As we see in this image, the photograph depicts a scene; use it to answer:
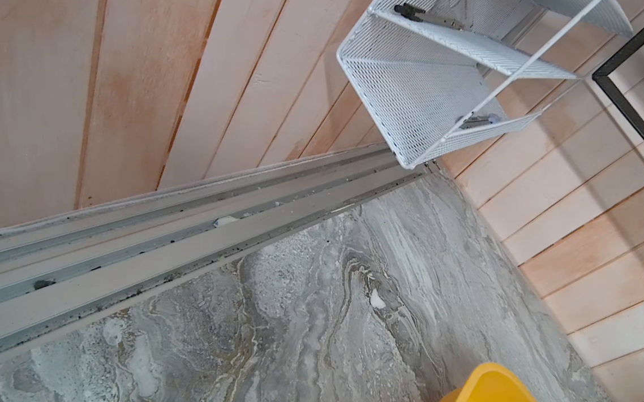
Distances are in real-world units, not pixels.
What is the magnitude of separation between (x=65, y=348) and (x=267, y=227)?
17.7cm

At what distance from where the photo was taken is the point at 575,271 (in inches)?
21.35

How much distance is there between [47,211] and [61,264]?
59 mm

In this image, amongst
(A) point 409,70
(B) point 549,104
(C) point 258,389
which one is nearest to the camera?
(C) point 258,389

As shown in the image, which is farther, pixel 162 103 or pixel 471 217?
pixel 471 217

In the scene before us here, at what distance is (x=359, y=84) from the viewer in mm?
347

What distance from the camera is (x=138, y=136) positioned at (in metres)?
0.34

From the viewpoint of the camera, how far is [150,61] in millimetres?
288

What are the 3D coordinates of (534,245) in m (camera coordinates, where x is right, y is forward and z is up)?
(0.355, 0.581, -0.070)

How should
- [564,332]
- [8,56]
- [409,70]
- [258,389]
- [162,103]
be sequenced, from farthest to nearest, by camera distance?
[564,332]
[409,70]
[162,103]
[258,389]
[8,56]

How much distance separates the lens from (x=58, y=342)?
0.879ft

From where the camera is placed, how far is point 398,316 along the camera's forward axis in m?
0.40

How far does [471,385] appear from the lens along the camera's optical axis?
302mm

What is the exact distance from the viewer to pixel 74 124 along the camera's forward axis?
0.30 meters

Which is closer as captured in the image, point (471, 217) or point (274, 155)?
point (274, 155)

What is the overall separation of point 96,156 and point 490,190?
0.54m

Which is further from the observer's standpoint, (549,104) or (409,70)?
(549,104)

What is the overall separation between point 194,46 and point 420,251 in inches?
12.93

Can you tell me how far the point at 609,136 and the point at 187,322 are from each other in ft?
1.84

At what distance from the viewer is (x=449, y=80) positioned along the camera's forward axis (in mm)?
474

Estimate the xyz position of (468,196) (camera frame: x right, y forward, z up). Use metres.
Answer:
(0.258, 0.631, 0.007)

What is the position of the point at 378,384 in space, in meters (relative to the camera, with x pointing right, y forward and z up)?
(0.054, 0.347, -0.162)

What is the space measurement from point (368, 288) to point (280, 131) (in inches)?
7.57
